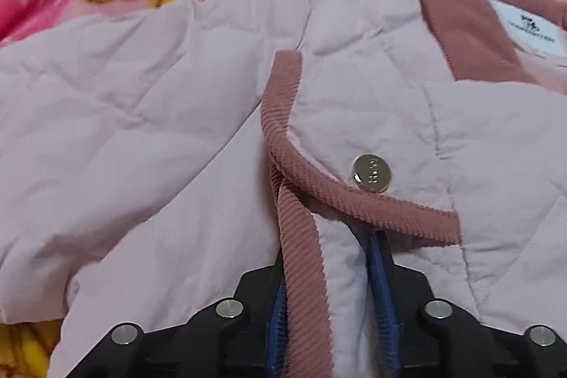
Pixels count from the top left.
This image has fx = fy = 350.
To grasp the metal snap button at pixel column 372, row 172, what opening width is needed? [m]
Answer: The metal snap button at pixel column 372, row 172 measures 0.015 meters across.
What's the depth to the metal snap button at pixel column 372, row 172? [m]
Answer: The range from the camera to the metal snap button at pixel column 372, row 172 is 0.122 meters.
